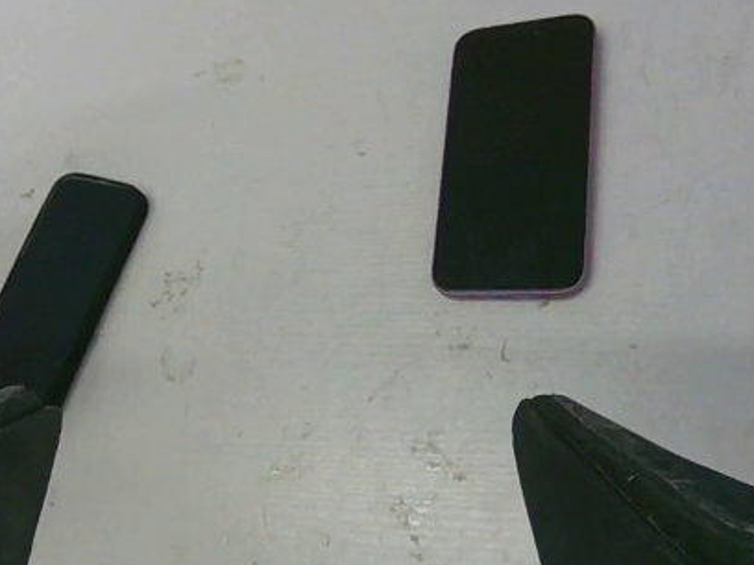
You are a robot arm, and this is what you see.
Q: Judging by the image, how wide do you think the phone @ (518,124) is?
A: 69mm
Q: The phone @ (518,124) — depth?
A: 390mm
